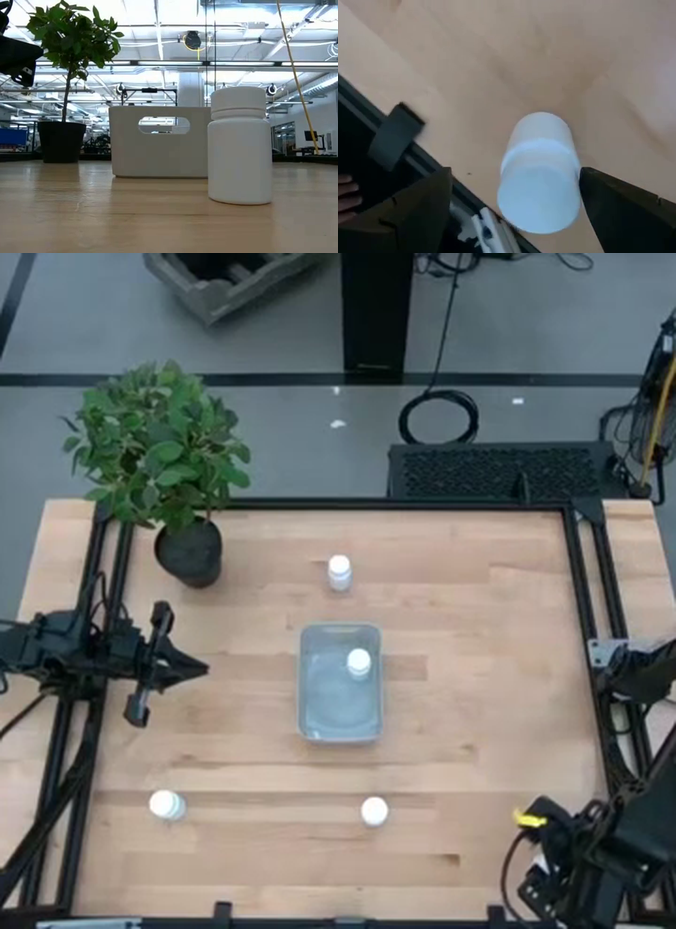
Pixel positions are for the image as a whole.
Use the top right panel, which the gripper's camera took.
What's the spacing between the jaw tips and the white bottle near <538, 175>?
0.011 metres
